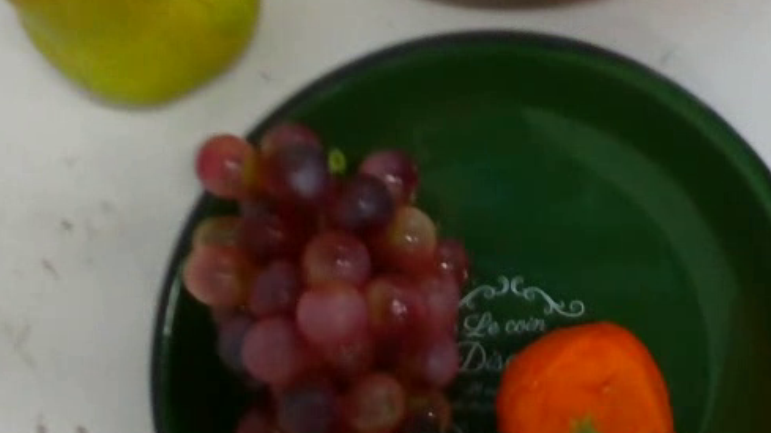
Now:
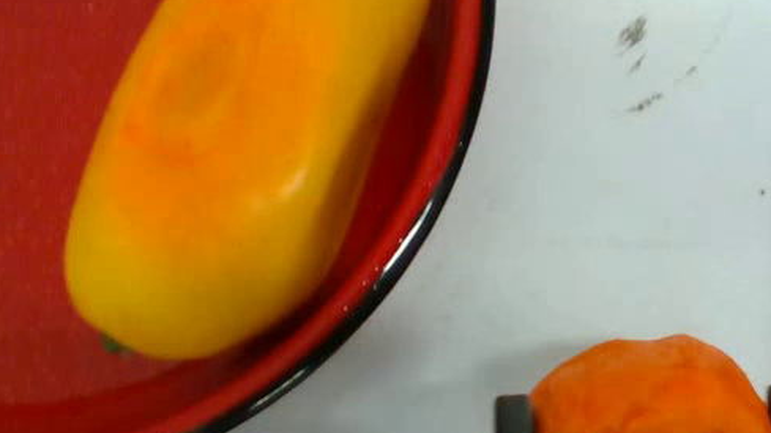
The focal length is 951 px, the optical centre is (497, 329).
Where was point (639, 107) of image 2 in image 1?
out of view
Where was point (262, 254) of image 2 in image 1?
out of view
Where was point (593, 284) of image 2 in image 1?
out of view
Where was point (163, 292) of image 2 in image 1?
out of view
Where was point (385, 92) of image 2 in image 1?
out of view
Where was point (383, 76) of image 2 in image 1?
out of view
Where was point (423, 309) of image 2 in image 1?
out of view
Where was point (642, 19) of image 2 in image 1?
out of view
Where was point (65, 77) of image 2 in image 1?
out of view
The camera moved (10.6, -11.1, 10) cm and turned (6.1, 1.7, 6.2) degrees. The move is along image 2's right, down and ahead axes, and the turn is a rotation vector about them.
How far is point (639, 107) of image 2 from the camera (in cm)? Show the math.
Match in image 1: out of view, so can't triangulate
Depth ≈ 25.7 cm
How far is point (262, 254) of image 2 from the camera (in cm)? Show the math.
Match in image 1: out of view, so can't triangulate
Depth ≈ 20.8 cm
